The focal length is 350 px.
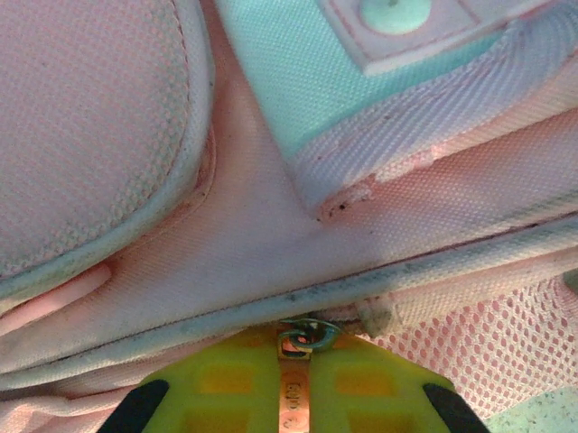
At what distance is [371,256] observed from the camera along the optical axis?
7.1 cm

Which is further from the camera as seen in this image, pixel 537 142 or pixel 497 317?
pixel 497 317

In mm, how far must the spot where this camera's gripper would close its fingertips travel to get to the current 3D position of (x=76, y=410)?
67

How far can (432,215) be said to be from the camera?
0.07m

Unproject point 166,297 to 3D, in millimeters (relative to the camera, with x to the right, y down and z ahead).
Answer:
(-28, 19, 81)

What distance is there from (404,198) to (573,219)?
32mm

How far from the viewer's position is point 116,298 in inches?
3.34

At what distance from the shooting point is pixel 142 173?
0.08 metres

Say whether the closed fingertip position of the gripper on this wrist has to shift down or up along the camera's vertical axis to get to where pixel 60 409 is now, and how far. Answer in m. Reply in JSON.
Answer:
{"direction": "down", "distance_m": 0.021}

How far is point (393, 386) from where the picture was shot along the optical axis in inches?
2.48

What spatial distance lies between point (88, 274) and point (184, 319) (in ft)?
0.08

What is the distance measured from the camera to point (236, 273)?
7.7cm

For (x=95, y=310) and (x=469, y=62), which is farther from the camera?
(x=95, y=310)

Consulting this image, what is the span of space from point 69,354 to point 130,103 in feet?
0.21

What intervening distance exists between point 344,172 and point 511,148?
0.115 ft

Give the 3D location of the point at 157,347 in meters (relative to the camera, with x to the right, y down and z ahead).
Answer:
(-0.031, 0.031, 0.081)

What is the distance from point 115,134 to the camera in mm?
78

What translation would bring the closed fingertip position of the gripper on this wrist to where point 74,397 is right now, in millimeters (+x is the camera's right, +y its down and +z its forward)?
(-64, 19, 9)

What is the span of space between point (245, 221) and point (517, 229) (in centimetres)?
5.6

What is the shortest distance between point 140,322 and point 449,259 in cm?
6.9

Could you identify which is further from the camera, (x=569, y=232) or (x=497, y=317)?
(x=497, y=317)

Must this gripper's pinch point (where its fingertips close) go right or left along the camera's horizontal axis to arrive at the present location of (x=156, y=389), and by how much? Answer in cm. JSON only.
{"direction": "left", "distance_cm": 2.4}

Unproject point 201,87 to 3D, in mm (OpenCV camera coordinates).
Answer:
(-19, -28, 75)

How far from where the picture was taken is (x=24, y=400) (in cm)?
9.9

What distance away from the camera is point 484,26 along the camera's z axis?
63mm
